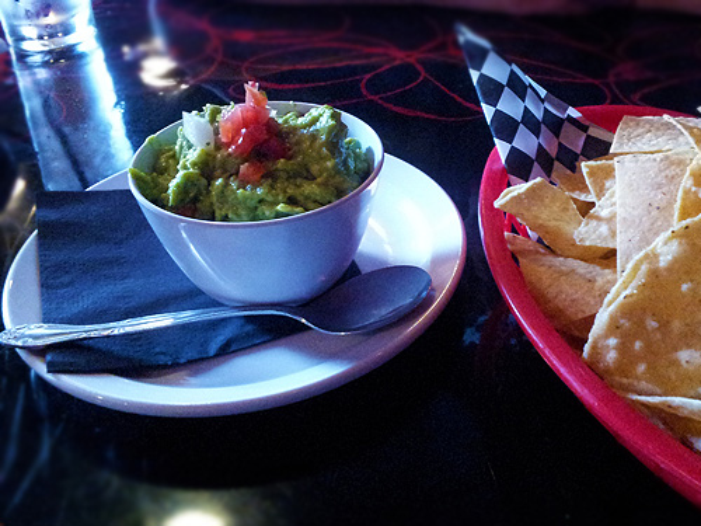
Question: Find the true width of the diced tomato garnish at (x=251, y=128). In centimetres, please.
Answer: 2.4

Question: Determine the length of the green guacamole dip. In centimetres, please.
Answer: 9.8

